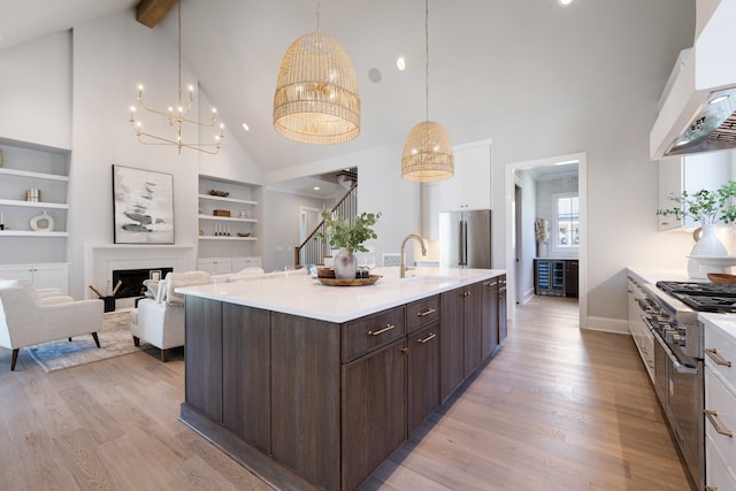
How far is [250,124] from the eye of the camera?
7.51m

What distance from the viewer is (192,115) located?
278 inches

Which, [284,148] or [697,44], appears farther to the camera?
[284,148]

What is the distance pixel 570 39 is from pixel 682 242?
2.81 meters

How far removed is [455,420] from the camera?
85.4 inches

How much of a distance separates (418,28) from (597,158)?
3.06m

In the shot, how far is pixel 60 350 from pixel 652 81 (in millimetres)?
7878

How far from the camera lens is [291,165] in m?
8.16

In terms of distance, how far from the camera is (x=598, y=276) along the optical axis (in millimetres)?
4379

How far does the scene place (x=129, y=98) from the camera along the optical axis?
616 cm

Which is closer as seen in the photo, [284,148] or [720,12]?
[720,12]

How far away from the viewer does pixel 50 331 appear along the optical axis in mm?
3289

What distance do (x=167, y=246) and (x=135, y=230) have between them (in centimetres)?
65

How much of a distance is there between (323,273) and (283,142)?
5.95 m

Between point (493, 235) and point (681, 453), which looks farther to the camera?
point (493, 235)

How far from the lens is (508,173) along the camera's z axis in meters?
5.03

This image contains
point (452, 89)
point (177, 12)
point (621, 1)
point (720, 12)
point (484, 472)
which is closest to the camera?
point (720, 12)

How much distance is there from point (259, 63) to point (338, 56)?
16.8 ft

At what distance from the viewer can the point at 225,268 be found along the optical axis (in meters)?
8.09

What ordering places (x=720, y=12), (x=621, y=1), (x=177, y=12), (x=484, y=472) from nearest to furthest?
1. (x=720, y=12)
2. (x=484, y=472)
3. (x=621, y=1)
4. (x=177, y=12)

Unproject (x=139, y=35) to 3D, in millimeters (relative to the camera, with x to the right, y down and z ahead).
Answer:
(-4599, -4240, 6312)

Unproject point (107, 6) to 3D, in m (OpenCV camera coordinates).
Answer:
(-4.60, -4.22, 5.53)

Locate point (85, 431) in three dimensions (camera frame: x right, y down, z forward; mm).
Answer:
(-1866, 1231, 2070)
